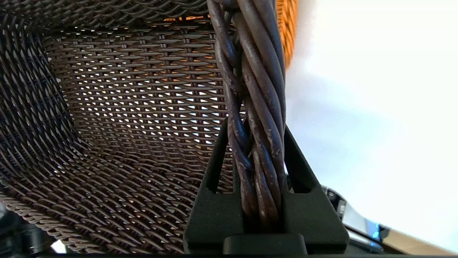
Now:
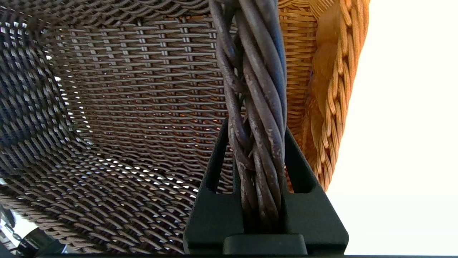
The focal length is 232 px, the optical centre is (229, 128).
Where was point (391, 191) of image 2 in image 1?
[374, 127]
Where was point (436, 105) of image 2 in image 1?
[401, 34]
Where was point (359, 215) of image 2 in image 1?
[347, 158]
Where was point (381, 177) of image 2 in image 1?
[363, 113]
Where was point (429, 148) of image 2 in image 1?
[402, 77]
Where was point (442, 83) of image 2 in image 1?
[403, 13]
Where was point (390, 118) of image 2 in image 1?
[365, 53]
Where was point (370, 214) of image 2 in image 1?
[357, 155]
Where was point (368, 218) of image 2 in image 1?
[355, 160]
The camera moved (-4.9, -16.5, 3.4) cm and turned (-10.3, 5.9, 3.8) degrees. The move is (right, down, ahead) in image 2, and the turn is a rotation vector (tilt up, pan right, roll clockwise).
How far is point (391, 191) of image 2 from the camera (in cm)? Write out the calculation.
In image 1: (374, 127)
Lens distortion: small
Corrected for the turn = (374, 127) rotated by (10.3, -5.9, -3.8) degrees = (343, 77)
Parallax in y = 77 − 191 = -114 px
Pixels from centre = 77 − 128 = -51 px
Depth = (focal length × move down − pixels from centre × move ahead) / parallax = (232 × (-16.5) − (-51) × 3.4) / (-114) = (-3828 − (-173.4)) / (-114) = -3654.6 / (-114) = 32.1 cm
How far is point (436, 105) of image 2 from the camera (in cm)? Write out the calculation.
In image 1: (401, 34)
Lens distortion: small
Corrected for the turn = (401, 34) rotated by (10.3, -5.9, -3.8) degrees = (373, -21)
Parallax in y = -21 − 105 = -126 px
Pixels from centre = -21 − 128 = -149 px
Depth = (focal length × move down − pixels from centre × move ahead) / parallax = (232 × (-16.5) − (-149) × 3.4) / (-126) = (-3828 − (-506.6)) / (-126) = -3321.4 / (-126) = 26.4 cm
